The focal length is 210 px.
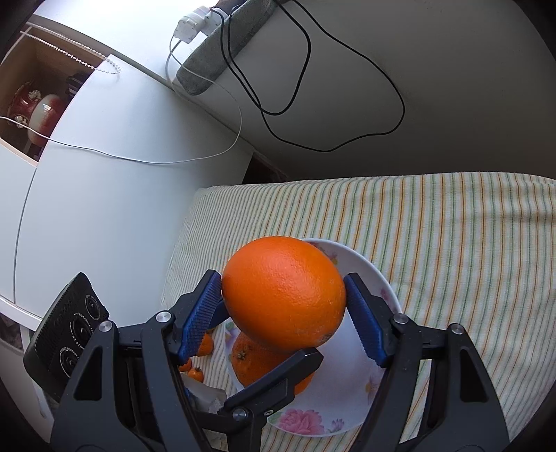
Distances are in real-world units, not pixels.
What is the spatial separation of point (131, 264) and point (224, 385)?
0.318m

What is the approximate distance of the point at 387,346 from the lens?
60 millimetres

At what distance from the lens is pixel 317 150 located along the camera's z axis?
455 millimetres

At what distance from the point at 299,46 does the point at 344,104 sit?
0.414 ft

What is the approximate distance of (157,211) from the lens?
1.345ft

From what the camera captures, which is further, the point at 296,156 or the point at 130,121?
the point at 296,156

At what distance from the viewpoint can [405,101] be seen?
0.252 meters

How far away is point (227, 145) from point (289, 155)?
16.1cm

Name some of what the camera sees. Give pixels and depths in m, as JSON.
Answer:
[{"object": "white cabinet", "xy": [104, 208], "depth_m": 0.324}, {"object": "striped cloth", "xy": [434, 243], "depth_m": 0.127}, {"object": "large orange", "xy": [283, 296], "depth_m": 0.090}]

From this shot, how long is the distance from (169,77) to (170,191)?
0.275 meters

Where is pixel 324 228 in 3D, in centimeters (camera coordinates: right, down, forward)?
(4.3, 0.9, 20.1)

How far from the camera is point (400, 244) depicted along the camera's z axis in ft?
0.477

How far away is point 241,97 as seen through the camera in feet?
1.202

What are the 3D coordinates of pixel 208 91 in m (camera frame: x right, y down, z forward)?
(-0.146, -0.266, 0.368)

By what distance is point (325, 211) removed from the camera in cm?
20.7

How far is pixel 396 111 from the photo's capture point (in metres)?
0.277

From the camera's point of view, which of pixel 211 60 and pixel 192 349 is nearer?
pixel 192 349

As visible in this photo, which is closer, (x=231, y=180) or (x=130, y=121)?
(x=130, y=121)
